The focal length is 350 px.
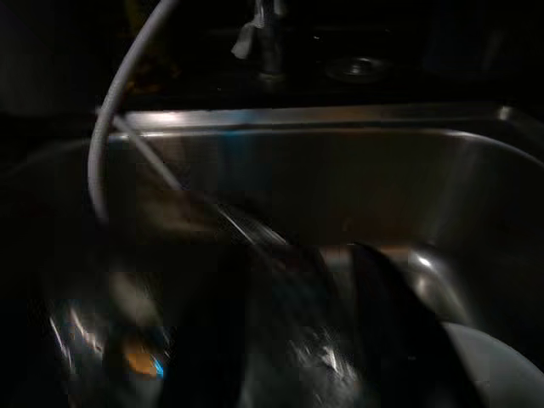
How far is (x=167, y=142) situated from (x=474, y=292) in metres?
0.382

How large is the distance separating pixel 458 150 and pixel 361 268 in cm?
33.6

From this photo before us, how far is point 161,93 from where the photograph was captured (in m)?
0.407

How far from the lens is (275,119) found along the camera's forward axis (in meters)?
0.380

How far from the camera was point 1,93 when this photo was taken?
34.2 centimetres

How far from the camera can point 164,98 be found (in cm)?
40.3

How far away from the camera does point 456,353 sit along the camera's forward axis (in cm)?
6.7

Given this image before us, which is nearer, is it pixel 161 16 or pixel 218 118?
pixel 161 16

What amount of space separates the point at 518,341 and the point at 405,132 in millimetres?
231

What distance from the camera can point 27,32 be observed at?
1.021 ft

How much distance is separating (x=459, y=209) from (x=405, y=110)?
129 mm

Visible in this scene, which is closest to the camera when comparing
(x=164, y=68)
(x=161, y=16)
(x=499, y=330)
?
(x=161, y=16)

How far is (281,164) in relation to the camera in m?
0.392

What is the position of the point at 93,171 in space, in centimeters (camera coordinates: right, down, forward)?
(-14.5, -2.3, 27.8)

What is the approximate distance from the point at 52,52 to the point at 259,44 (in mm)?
212

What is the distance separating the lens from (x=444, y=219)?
1.328ft

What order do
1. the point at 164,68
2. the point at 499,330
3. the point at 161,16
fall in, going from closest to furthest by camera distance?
1. the point at 161,16
2. the point at 499,330
3. the point at 164,68

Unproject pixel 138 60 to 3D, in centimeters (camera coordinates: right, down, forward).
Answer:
(-10.9, -11.4, 28.2)

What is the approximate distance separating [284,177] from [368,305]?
1.063 ft

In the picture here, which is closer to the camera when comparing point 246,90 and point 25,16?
point 25,16

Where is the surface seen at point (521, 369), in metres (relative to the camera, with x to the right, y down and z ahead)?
(0.216, 0.146, 0.292)

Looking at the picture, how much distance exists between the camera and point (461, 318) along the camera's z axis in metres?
0.377

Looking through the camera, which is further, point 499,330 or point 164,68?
point 164,68
